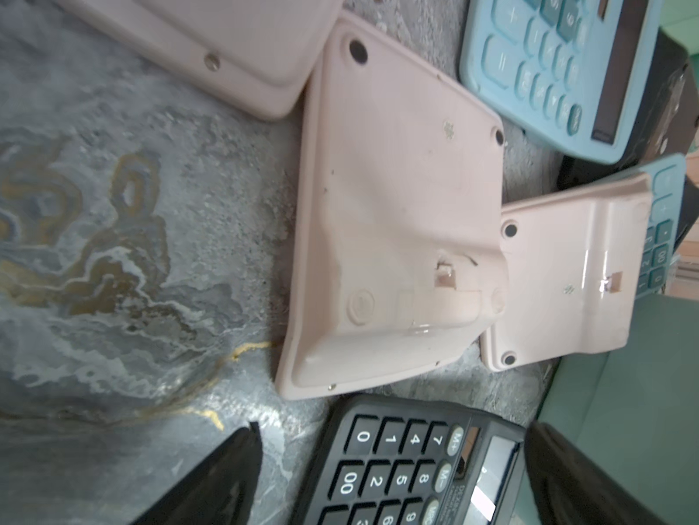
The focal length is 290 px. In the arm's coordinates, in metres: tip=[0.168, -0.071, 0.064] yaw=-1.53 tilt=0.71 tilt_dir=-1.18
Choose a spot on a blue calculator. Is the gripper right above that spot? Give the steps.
Blue calculator: pixel (555, 59)
Where the gripper would land: (336, 380)
Error right in the picture ≈ 0.143 m
Error up in the picture ≈ 0.140 m
Picture right, in the arm's axes = (cos(yaw), sin(yaw)) = (cos(-1.53), sin(-1.53)) = (0.041, -0.999)
Picture up, in the arm's axes = (-sin(yaw), cos(yaw)) = (0.999, 0.041)
Move = error right × picture right + error up × picture up = 0.143 × (0.041, -0.999) + 0.140 × (0.999, 0.041) = (0.146, -0.137) m
Goal = tip + move = (0.168, -0.071) + (0.146, -0.137) = (0.314, -0.208) m
Distance to move = √(0.146² + (-0.137)²) = 0.200 m
Lined up (within 0.02 m)? 0.200 ≥ 0.02, so no
